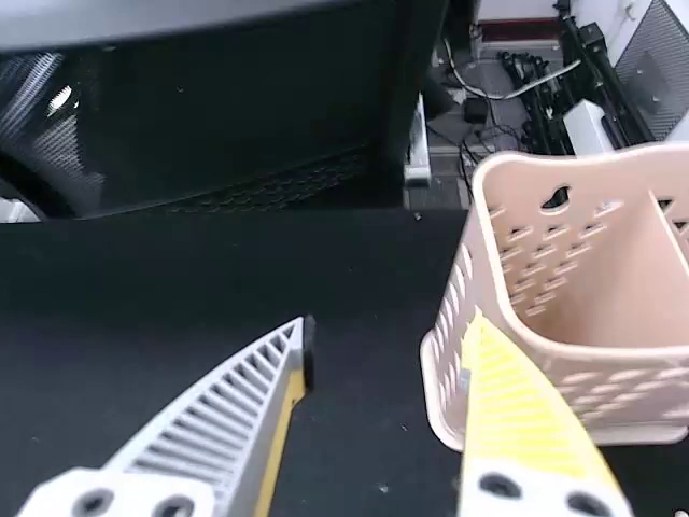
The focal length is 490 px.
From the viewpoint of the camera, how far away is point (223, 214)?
0.35 metres

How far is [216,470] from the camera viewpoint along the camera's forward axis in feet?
0.27

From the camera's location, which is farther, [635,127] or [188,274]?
[635,127]

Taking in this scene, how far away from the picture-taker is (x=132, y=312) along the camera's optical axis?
0.32 metres

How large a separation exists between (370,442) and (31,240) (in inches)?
10.69

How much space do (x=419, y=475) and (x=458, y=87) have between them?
148.2cm

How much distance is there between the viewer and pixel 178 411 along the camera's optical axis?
0.304ft

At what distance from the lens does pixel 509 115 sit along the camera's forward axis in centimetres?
148.1

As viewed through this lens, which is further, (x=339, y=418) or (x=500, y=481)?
(x=339, y=418)

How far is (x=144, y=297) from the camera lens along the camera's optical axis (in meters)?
0.32

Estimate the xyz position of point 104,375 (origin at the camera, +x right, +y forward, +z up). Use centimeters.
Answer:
(-13.7, 29.4, -7.4)

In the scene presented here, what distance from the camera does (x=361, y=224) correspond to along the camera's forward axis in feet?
1.13

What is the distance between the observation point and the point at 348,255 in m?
0.33

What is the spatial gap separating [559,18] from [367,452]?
1.62 m

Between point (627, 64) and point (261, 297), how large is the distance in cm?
133.6

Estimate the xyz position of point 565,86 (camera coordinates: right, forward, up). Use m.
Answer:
(0.666, 1.406, 0.474)

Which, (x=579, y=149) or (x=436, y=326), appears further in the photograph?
(x=579, y=149)

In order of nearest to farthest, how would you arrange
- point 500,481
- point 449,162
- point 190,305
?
point 500,481
point 190,305
point 449,162

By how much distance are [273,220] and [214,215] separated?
0.04 metres

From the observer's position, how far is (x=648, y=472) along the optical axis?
10.04 inches

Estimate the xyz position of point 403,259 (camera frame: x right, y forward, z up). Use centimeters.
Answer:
(4.8, 33.0, -0.4)

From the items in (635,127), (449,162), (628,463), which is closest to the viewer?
(628,463)

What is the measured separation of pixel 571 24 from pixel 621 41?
0.657 feet
